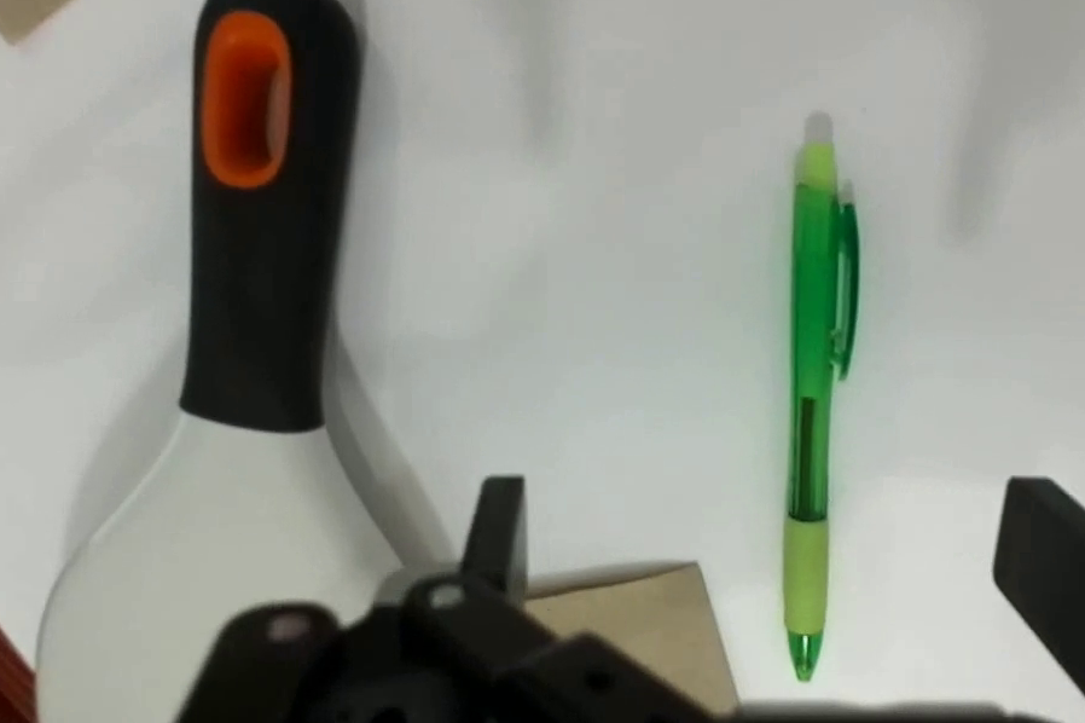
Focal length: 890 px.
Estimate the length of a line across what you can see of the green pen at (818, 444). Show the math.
Actual span: about 14.8 cm
Edge pixels: (811, 677), (828, 117)
Apparent span = sqrt((828 - 811)^2 + (677 - 117)^2) = 560 px
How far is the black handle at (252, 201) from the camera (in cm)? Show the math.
Actual span: about 3.7 cm
Edge pixels: (191, 199), (345, 205)
Apparent span = sqrt((345 - 191)^2 + (205 - 199)^2) = 154 px
Depth = focal length * actual span / apparent span = 890 * 3.7 / 154 = 21.4 cm
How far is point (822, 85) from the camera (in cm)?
19.7
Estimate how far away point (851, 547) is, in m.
0.234
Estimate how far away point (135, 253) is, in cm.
24.7
